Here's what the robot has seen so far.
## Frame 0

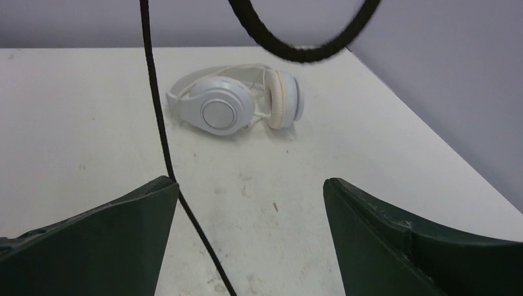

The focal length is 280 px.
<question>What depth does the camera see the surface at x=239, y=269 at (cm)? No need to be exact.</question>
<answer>27 cm.</answer>
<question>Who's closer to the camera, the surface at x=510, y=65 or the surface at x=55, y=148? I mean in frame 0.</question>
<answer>The surface at x=55, y=148.</answer>
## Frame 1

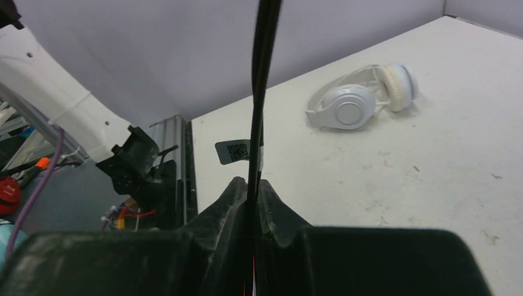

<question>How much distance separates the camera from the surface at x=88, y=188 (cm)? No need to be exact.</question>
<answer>63 cm.</answer>
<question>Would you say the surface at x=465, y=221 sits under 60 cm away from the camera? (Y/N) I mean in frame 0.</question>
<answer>Y.</answer>
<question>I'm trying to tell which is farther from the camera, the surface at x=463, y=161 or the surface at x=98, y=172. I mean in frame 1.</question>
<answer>The surface at x=98, y=172.</answer>
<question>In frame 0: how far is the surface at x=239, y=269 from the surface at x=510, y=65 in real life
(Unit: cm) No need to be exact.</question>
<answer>47 cm.</answer>
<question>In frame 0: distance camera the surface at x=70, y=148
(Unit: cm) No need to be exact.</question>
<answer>34 cm.</answer>
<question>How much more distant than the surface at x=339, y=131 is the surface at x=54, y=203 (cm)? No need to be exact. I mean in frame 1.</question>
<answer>11 cm.</answer>
